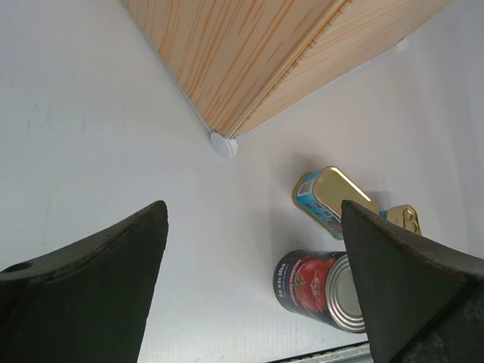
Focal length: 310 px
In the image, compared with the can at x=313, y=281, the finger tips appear higher.
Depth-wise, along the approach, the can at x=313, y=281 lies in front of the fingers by 3 centimeters.
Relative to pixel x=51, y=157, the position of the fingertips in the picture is lower.
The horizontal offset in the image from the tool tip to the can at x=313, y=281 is 6 centimeters right.
